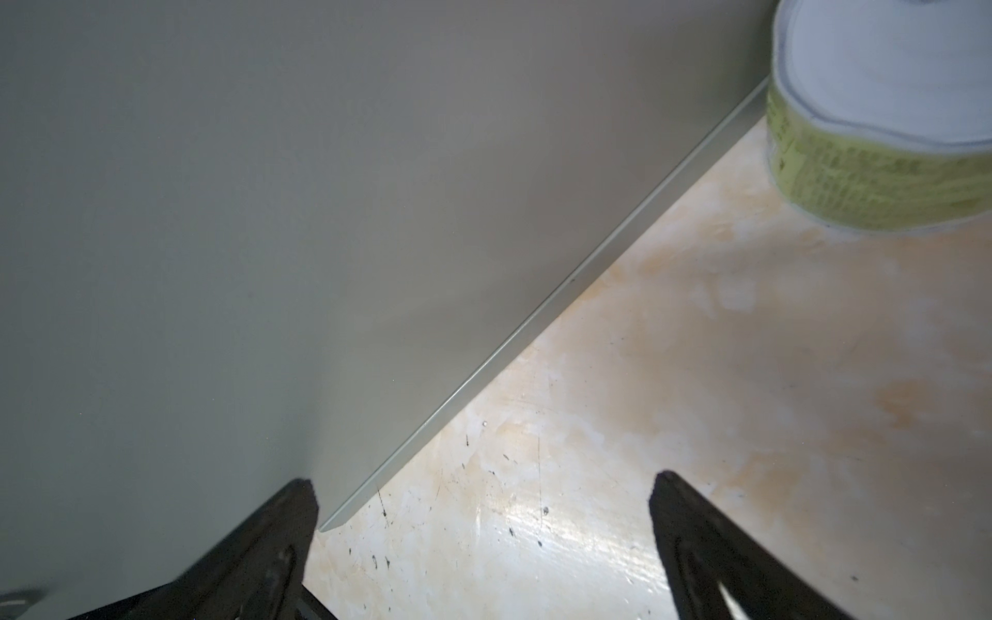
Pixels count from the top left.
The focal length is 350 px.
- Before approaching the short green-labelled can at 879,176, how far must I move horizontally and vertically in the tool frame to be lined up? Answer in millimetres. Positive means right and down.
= (111, -71)
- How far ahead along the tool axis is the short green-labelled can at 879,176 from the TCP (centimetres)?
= 3.6
